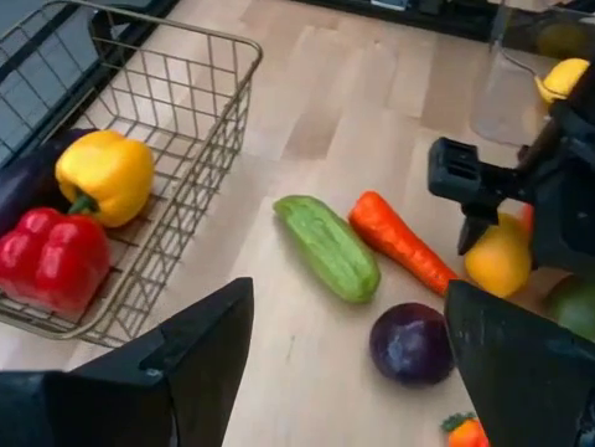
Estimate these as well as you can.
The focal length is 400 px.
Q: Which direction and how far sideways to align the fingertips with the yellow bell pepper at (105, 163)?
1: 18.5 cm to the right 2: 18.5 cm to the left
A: 2
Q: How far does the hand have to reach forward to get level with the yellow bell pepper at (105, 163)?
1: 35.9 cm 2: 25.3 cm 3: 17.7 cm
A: 2
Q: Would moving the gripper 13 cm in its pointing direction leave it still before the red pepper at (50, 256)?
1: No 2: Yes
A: 2
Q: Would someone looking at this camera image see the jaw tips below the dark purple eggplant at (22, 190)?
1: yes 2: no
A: 1
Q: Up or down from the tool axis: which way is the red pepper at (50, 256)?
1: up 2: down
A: 2
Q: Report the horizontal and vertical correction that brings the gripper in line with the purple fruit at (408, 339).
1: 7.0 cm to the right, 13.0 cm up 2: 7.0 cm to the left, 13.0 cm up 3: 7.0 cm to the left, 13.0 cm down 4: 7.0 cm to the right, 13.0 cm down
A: 4
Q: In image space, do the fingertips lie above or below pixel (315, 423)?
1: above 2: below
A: 1
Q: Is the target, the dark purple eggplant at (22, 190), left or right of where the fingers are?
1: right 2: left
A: 2
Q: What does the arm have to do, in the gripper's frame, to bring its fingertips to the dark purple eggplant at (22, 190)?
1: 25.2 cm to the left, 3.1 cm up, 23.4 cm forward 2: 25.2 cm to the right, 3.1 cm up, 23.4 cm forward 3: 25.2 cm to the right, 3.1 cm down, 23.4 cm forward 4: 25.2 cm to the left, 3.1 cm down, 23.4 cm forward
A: 4
